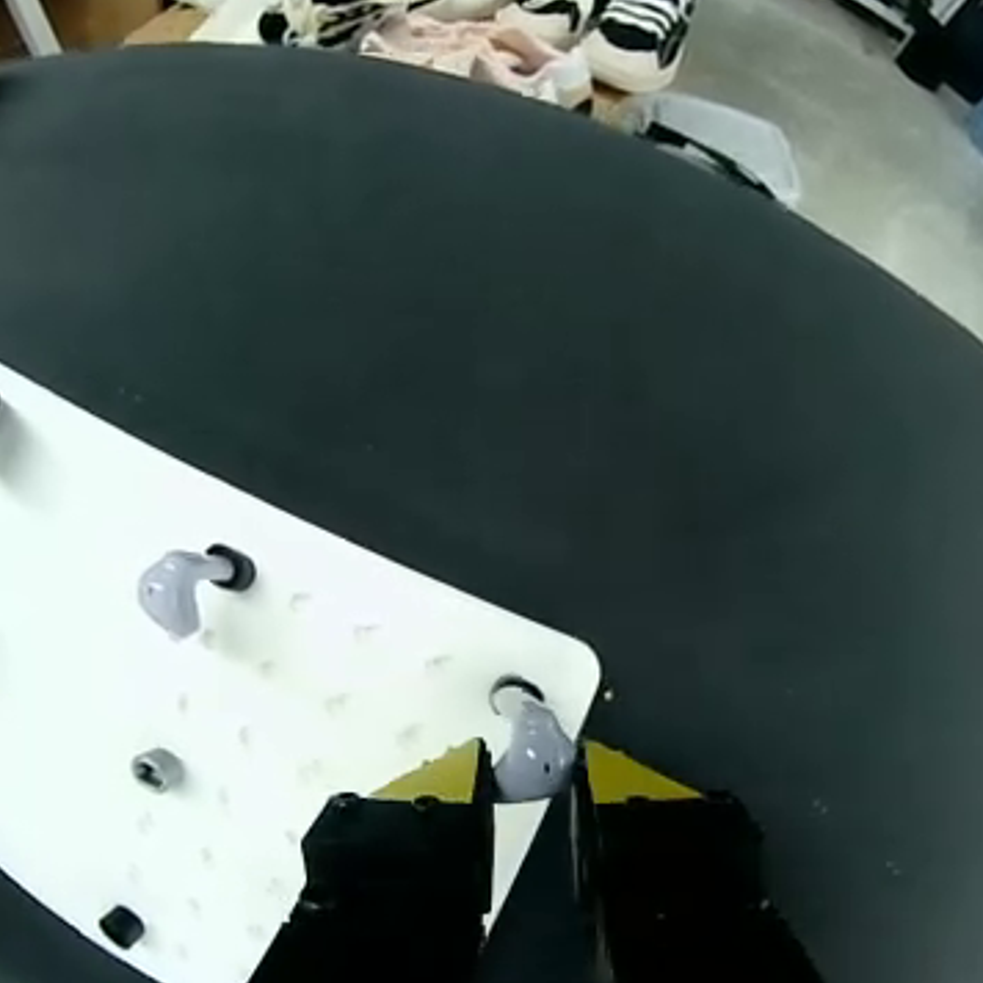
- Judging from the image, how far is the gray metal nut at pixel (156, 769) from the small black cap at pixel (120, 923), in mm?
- 59 millimeters
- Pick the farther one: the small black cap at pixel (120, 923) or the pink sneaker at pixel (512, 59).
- The pink sneaker
